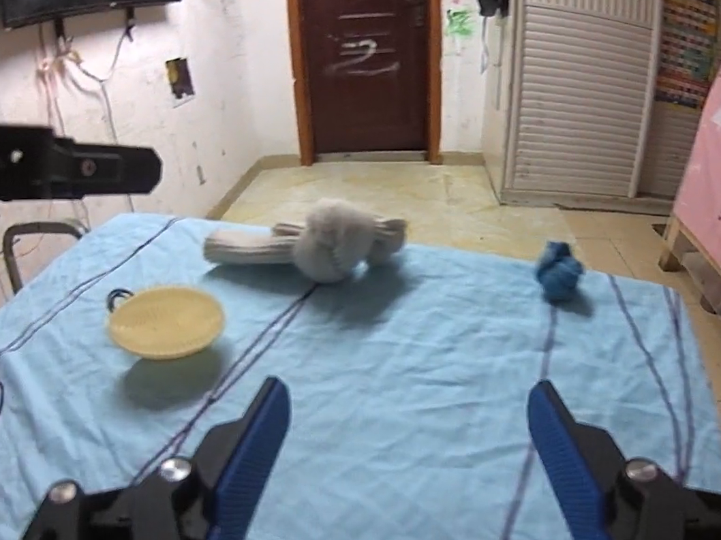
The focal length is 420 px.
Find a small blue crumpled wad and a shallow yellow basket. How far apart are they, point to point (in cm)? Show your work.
Small blue crumpled wad: pixel (559, 270), depth ~ 27.0 cm
Shallow yellow basket: pixel (167, 321), depth ~ 22.7 cm
Gap in the image plane ~ 25.1 cm
Depth gap = 27.0 - 22.7 = 4.3 cm
Straight-line distance = sqrt(gap in the image plane**2 + depth gap**2) = sqrt(25.1**2 + 4.3**2) = 25.5 cm
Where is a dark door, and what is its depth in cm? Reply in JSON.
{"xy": [367, 13], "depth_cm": 212.1}
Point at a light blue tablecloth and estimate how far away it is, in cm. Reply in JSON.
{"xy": [401, 436], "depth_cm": 19.7}
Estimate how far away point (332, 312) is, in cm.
27.2
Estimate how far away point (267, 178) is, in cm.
246.2
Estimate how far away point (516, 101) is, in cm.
177.2
